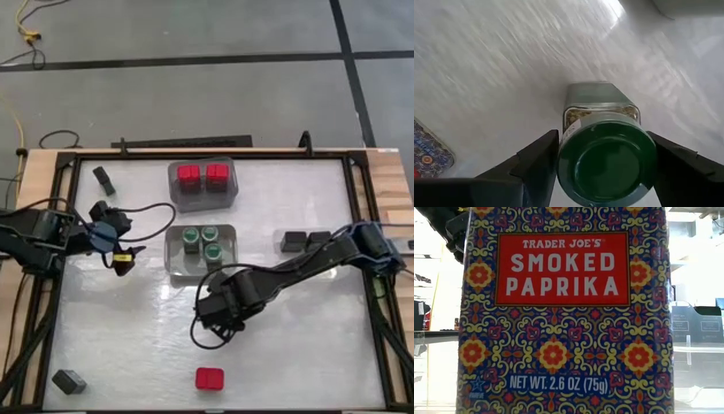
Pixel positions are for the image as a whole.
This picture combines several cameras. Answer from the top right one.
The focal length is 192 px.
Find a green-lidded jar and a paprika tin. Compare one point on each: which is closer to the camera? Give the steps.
Green-lidded jar: at (605, 163), depth ≈ 7.9 cm
Paprika tin: at (415, 152), depth ≈ 16.6 cm
Comparison: 7.9 < 16.6
Answer: green-lidded jar
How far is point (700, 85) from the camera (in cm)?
18.5
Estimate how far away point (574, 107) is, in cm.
9.6
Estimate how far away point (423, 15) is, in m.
0.158
